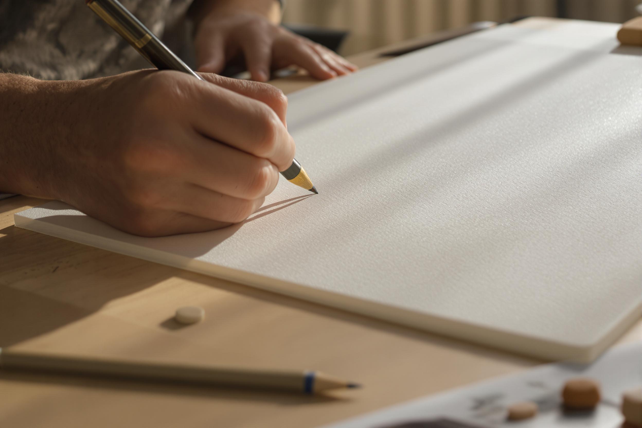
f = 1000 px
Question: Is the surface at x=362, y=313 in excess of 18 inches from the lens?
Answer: Yes.

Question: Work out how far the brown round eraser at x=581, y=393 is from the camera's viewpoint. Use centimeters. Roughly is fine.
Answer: 51 centimeters.

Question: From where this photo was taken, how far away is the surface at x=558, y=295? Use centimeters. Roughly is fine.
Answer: 58 centimeters.

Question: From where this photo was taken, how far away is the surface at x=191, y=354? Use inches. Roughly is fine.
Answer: 22 inches.

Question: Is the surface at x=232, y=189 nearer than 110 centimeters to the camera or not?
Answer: Yes.

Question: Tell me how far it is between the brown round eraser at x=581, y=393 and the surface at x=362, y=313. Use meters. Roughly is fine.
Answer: 0.14 meters.

